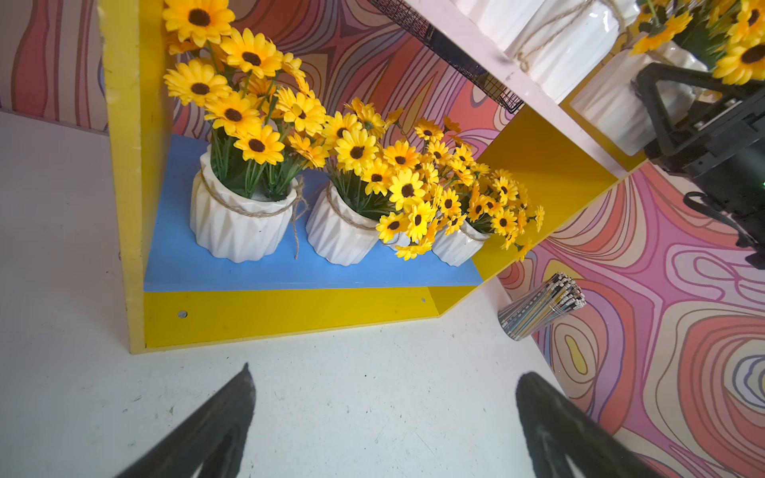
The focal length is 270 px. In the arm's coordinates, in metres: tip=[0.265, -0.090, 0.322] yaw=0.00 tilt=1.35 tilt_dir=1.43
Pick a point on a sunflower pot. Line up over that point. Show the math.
Sunflower pot: pixel (237, 226)
Spot straight below the gripper: below the image
Error right in the image ≈ -0.083 m
Error up in the image ≈ 0.144 m
Image right, in the arm's axes = (cos(yaw), sin(yaw)) = (cos(0.00), sin(0.00)) = (1.000, 0.000)
Image up, in the arm's axes = (-sin(yaw), cos(yaw)) = (0.000, 1.000)
Move = error right × image right + error up × image up = -0.083 × (1.000, 0.000) + 0.144 × (0.000, 1.000) = (-0.083, 0.144) m
New position = tip + move = (0.265, -0.090) + (-0.083, 0.144) = (0.182, 0.054) m
Length of the move = √((-0.083)² + 0.144²) = 0.166 m
Lined up before moving (within 0.02 m)? 0.166 ≥ 0.02, so no
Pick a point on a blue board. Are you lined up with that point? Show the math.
Blue board: pixel (184, 269)
Spot straight below the gripper: below the image
Error right in the image ≈ -0.111 m
Error up in the image ≈ 0.125 m
Image right, in the arm's axes = (cos(yaw), sin(yaw)) = (cos(0.00), sin(0.00)) = (1.000, 0.000)
Image up, in the arm's axes = (-sin(yaw), cos(yaw)) = (0.000, 1.000)
Move = error right × image right + error up × image up = -0.111 × (1.000, 0.000) + 0.125 × (0.000, 1.000) = (-0.111, 0.125) m
New position = tip + move = (0.265, -0.090) + (-0.111, 0.125) = (0.154, 0.035) m
Length of the move = √((-0.111)² + 0.125²) = 0.167 m
Lined up (within 0.02 m)? 0.167 ≥ 0.02, so no
